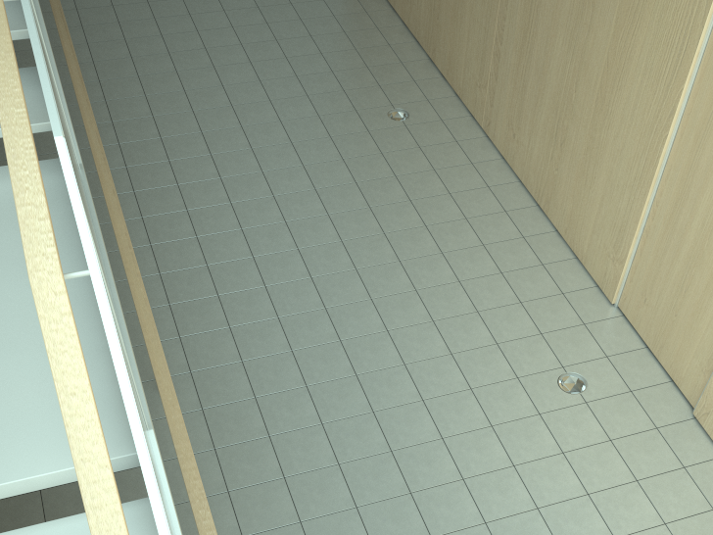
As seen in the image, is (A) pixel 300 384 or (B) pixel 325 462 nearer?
(B) pixel 325 462

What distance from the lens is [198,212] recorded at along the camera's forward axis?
6528 mm

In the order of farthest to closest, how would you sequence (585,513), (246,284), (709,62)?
1. (246,284)
2. (709,62)
3. (585,513)

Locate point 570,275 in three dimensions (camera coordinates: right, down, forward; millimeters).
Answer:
(1510, 54, 6069)

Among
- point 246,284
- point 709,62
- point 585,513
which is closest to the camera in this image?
point 585,513

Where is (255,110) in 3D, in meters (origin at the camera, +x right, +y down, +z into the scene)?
(-0.82, -1.21, 7.62)

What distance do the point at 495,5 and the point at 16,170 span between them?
16.8 ft

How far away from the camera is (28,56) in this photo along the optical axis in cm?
817

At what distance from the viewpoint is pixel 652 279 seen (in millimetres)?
5384

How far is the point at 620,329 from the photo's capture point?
18.5ft

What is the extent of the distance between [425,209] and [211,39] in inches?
119

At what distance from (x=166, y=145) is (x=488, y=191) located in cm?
254

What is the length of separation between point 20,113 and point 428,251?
12.5 feet

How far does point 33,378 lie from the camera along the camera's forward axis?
3010 mm

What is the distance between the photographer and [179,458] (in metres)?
3.64

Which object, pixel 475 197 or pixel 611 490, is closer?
pixel 611 490

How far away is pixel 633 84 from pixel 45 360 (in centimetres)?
382

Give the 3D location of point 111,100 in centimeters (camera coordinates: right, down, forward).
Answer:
(-199, -127, 767)

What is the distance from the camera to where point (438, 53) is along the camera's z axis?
322 inches

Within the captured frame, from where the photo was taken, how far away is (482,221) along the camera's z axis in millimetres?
6527

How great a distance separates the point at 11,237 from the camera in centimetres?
362

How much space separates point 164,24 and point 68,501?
17.7ft

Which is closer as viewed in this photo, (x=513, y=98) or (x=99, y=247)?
(x=99, y=247)
